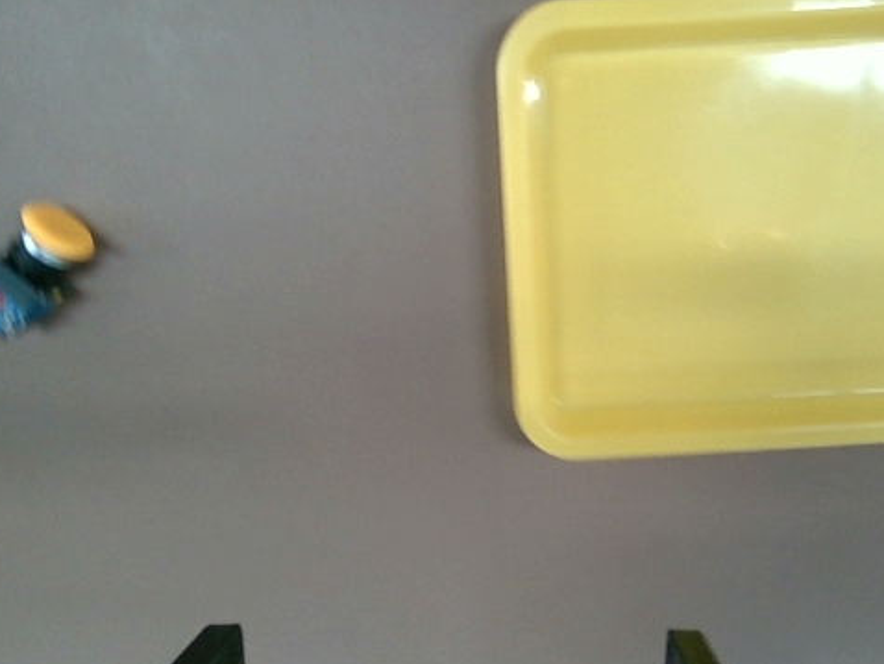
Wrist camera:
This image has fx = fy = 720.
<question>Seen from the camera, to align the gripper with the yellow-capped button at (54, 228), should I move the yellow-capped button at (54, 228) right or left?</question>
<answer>right</answer>
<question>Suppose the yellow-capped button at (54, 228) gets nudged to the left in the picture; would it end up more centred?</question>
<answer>no</answer>
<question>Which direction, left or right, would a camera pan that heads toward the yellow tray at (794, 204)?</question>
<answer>right</answer>
